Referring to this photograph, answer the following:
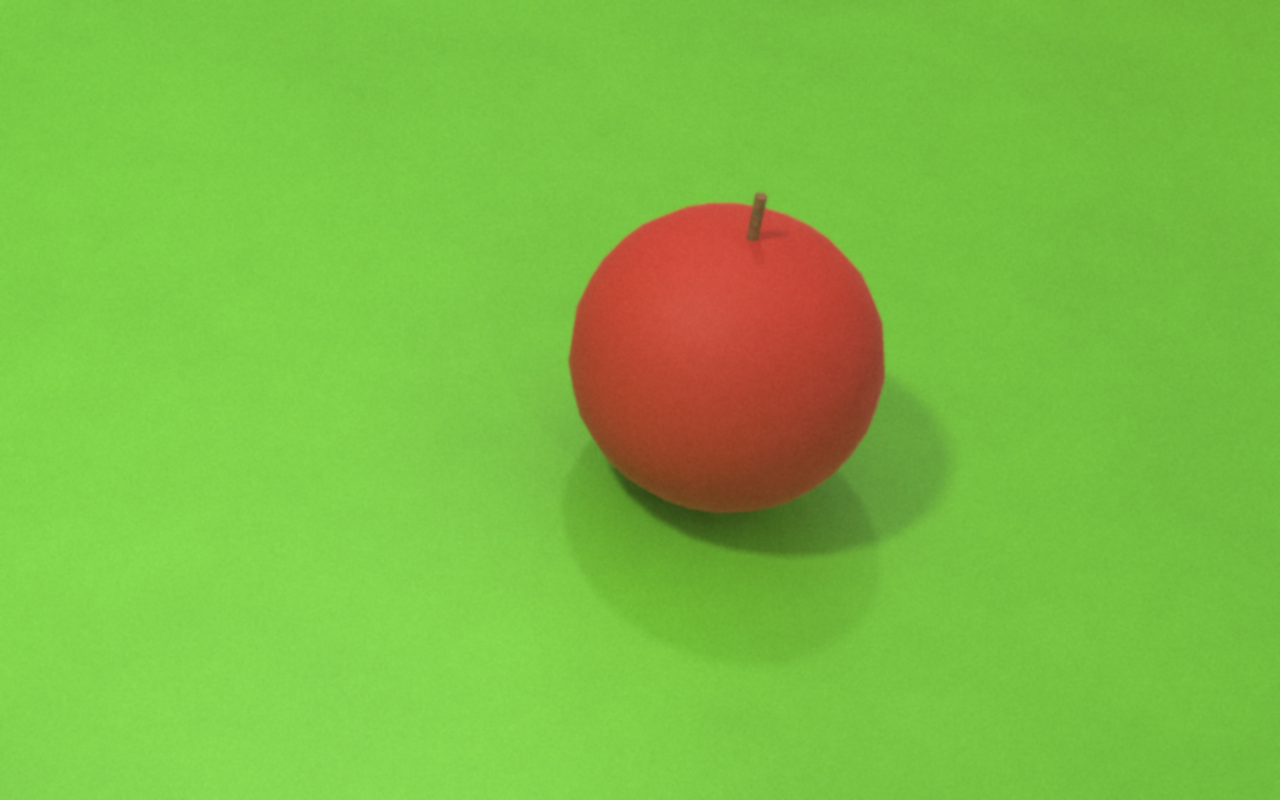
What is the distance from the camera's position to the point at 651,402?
39.4cm

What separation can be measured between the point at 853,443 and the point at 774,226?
0.047 meters

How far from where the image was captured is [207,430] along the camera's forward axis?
0.426 metres

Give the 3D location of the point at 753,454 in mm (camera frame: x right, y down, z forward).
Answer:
(22, 11, 395)

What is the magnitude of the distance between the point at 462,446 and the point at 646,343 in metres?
0.061

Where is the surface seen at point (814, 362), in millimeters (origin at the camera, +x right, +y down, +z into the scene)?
(34, -7, 392)

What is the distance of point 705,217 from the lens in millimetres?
408

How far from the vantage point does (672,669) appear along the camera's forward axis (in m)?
0.391

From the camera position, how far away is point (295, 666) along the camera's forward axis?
0.378 m

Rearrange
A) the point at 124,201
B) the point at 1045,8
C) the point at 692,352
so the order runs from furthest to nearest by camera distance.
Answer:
the point at 1045,8 > the point at 124,201 > the point at 692,352

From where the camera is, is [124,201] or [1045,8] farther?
[1045,8]

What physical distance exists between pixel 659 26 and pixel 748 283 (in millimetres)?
220

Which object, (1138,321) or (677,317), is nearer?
(677,317)

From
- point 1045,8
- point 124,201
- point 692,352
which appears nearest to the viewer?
point 692,352

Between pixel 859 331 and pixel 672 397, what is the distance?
4.1cm

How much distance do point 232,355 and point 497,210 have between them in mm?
89

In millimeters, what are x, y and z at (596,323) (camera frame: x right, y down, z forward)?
(-9, -15, 403)

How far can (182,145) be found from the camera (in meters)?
0.509

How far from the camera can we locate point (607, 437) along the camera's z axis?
0.408m

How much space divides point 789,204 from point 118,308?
0.177 meters

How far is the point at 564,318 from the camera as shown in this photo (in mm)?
475

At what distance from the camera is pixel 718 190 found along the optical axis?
1.733 feet

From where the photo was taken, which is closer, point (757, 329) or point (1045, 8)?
point (757, 329)
